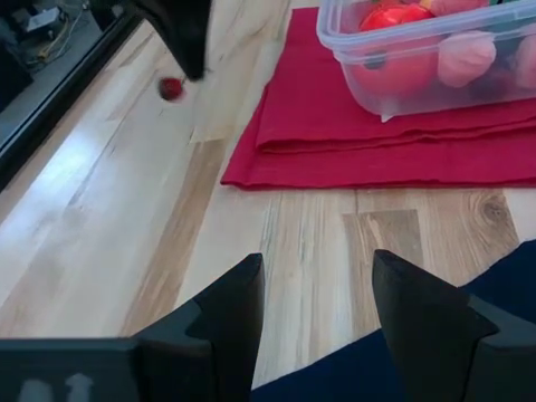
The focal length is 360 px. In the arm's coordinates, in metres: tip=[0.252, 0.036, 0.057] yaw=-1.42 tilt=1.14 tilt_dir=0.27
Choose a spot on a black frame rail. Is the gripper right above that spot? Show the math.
Black frame rail: at (11, 160)
Spot straight below the gripper: (347, 355)
Gap right in the picture: about -0.300 m
Gap up in the picture: about 0.214 m
Picture right, in the arm's axes = (cos(yaw), sin(yaw)) = (cos(-1.42), sin(-1.42)) = (0.150, -0.989)
Picture up, in the arm's axes = (-sin(yaw), cos(yaw)) = (0.989, 0.150)
Move = gap right * picture right + gap up * picture up = -0.300 * (0.150, -0.989) + 0.214 * (0.989, 0.150) = (0.167, 0.329) m
Target = tip + move = (0.252, 0.036) + (0.167, 0.329) = (0.419, 0.365) m
Distance to move = sqrt(0.167^2 + 0.329^2) = 0.369 m
Lined up (within 0.02 m)? 0.369 >= 0.02, so no
